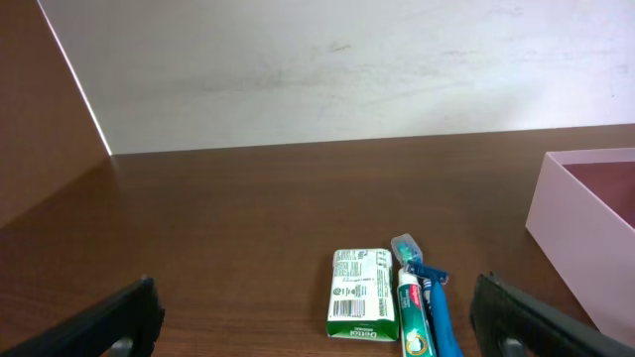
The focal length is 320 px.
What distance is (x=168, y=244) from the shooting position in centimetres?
40.4

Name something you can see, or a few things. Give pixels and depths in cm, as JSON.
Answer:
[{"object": "container", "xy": [585, 223], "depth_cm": 25.7}, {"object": "blue razor", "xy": [438, 307], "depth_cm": 25.9}, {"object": "toothpaste tube", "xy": [415, 319], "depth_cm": 25.3}, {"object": "green-and-white packet", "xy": [362, 296], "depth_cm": 26.4}]

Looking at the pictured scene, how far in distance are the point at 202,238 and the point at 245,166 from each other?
7.71 inches

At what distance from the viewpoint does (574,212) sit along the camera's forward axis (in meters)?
0.271

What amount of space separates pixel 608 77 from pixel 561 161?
1.149 ft

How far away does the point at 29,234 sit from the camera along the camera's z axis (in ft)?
1.508

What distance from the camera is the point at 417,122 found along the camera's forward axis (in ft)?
1.946

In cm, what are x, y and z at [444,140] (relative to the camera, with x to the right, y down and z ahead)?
(22.7, -7.0, 57.6)

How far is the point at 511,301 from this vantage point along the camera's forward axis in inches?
3.01

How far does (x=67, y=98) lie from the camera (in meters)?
0.600

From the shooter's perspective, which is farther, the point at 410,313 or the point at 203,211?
the point at 203,211

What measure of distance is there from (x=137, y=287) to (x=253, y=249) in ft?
0.981

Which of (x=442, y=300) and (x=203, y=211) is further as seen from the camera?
(x=203, y=211)

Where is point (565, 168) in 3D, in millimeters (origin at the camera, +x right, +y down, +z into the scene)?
(244, -11, 315)

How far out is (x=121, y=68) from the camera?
59.8 cm

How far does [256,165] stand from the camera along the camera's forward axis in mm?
575

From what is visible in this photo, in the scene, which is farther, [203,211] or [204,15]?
[204,15]

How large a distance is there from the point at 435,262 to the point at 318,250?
0.409 feet
